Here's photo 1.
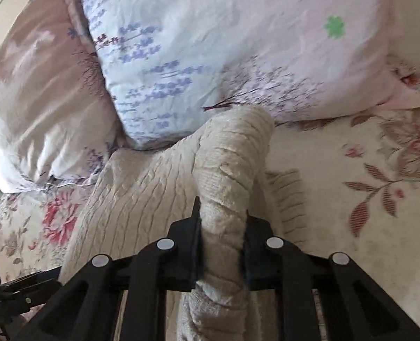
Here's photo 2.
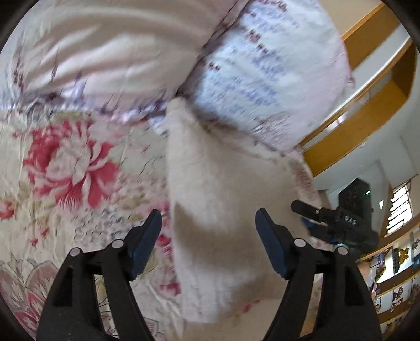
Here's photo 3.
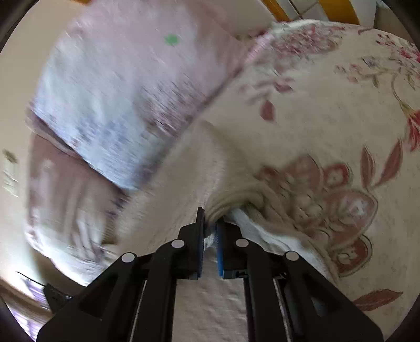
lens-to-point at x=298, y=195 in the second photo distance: 40.0 centimeters
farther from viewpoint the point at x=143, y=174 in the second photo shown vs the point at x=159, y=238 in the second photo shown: the point at x=143, y=174 in the second photo shown
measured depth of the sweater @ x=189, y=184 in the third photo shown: 19.9 centimeters
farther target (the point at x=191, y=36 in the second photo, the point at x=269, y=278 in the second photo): the point at x=269, y=278 in the second photo
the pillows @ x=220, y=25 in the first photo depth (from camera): 17.7 centimeters
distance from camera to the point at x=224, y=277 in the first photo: 8.4 centimeters
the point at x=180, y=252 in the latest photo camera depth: 7.4 centimeters
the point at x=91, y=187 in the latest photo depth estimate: 30.0 centimeters
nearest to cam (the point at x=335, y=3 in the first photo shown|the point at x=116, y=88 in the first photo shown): the point at x=335, y=3 in the first photo shown
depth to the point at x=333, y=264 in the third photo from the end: 6.3 centimeters
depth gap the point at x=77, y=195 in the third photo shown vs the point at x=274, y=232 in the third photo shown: 18.7 centimeters
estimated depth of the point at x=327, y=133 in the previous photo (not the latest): 136.8 centimeters
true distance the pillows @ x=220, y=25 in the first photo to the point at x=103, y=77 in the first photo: 20.8 centimeters
